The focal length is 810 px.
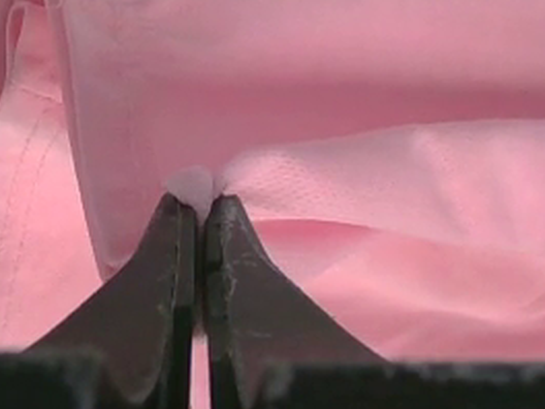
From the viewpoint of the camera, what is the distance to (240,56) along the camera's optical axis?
0.23 metres

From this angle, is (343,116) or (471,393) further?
(343,116)

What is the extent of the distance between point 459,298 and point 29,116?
0.17 m

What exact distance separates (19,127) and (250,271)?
0.14 m

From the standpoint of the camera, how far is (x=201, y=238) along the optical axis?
125mm

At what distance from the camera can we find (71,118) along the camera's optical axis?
200mm

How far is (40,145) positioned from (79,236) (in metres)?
0.03

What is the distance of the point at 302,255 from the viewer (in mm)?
264

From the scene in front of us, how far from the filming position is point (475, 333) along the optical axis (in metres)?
0.32

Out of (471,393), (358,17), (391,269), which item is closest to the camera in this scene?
(471,393)

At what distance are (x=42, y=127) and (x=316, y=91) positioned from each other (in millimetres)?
84

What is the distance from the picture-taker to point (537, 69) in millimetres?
275

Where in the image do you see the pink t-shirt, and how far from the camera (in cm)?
(473, 114), 27.4 cm

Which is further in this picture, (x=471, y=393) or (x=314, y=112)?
(x=314, y=112)

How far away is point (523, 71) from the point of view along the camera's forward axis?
27.3cm

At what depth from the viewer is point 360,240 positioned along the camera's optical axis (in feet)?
0.90

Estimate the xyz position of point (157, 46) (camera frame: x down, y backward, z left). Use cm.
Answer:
(-4.5, -22.4, 3.2)

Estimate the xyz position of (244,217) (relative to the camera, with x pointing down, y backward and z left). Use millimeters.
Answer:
(2, -133, 5)
